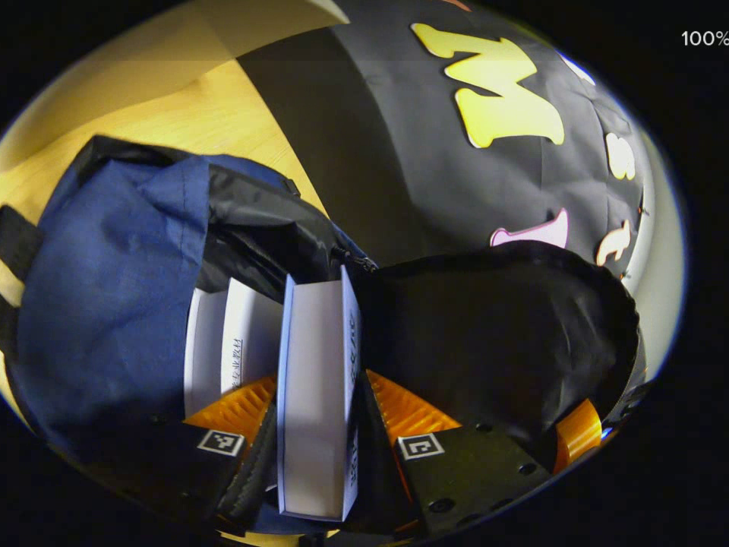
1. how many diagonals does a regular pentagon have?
a regular pentagon has five diagonals.
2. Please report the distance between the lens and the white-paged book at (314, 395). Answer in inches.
About 3.5 in.
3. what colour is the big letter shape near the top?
yellow
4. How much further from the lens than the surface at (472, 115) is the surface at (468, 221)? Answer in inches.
By about 6.7 in.
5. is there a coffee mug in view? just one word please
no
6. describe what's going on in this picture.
a gripper with orange fingers is holding a thick book at an open bag, with more books already inside. the bag sits on a light wooden surface, and next to it is a black area with colourful letter shapes on it. the view is rounded, like a fisheye lens, with dark corners.
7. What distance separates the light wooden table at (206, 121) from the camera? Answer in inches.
The camera is 7.3 in from the light wooden table at (206, 121).
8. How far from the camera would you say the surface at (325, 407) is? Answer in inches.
Approximately 3.4 in.
